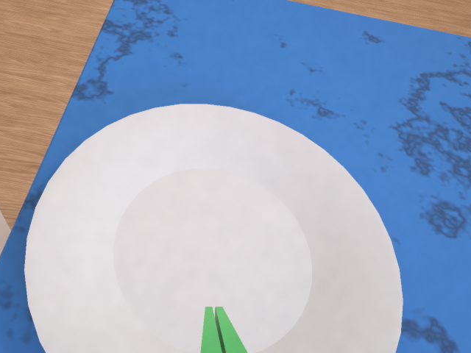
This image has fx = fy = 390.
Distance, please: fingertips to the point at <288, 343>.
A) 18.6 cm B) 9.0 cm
B
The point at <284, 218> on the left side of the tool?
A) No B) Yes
A
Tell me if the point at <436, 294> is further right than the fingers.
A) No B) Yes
B
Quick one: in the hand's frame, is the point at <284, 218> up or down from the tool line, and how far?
Up by 1.1 cm
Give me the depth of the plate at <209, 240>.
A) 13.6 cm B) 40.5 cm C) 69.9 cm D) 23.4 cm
D
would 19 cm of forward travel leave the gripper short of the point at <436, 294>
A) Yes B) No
B
